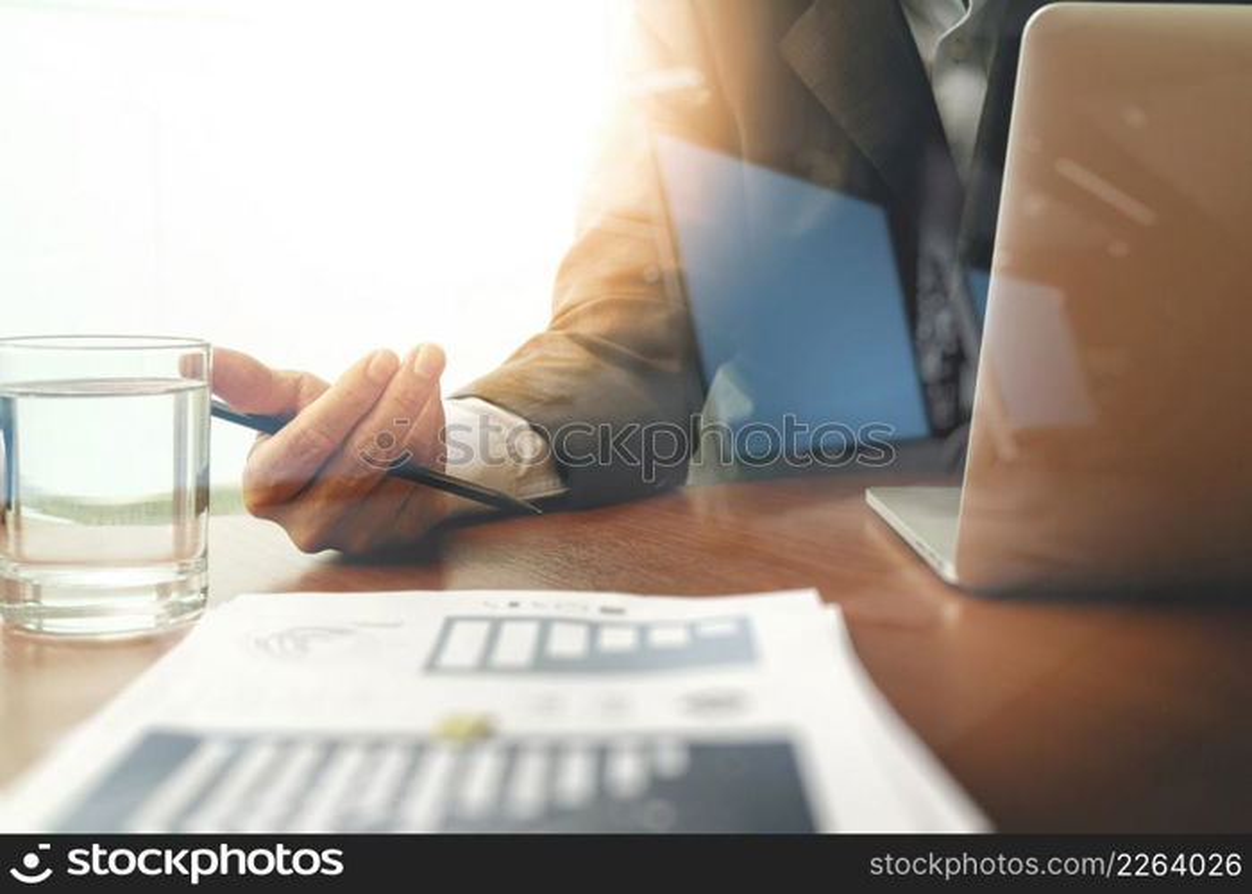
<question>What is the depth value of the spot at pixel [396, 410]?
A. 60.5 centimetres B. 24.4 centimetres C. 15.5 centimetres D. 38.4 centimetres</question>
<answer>A</answer>
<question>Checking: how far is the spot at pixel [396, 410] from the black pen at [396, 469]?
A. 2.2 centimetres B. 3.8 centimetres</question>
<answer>A</answer>
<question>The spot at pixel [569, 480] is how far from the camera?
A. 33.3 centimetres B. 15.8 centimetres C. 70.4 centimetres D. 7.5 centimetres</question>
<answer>C</answer>
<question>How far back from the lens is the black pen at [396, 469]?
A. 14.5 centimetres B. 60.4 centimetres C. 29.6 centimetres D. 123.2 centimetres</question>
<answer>B</answer>
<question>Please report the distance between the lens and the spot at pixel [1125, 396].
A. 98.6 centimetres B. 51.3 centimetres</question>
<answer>B</answer>
